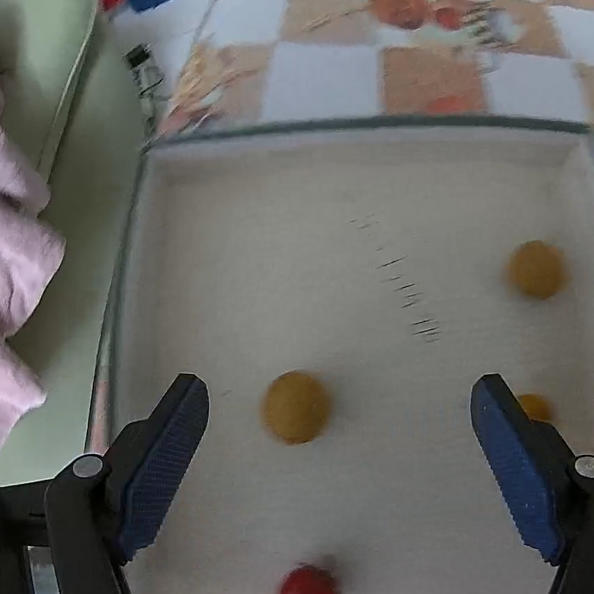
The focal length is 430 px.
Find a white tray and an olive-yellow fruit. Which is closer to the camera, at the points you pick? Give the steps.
White tray: at (263, 244), depth ≈ 19.0 cm
Olive-yellow fruit: at (298, 404), depth ≈ 14.5 cm
Depths: 14.5 < 19.0
Closer to the camera: olive-yellow fruit
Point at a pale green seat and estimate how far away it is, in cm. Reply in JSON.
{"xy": [74, 112], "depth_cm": 53.8}
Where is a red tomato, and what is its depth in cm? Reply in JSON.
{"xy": [309, 589], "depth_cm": 12.5}
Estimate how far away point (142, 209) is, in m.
0.170
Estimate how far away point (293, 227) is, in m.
0.192
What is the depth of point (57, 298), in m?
0.527
